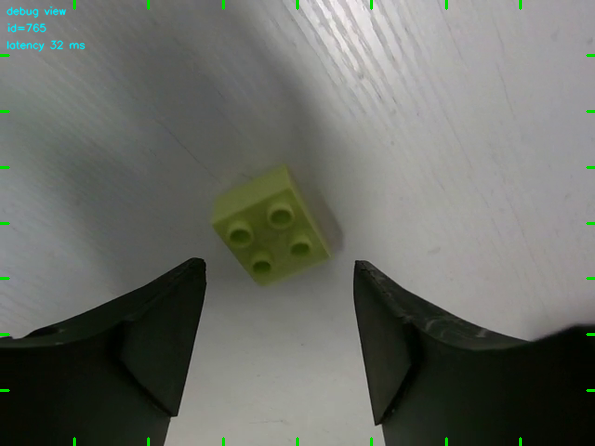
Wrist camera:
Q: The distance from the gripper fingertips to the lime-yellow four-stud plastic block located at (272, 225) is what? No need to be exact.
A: 27 mm away.
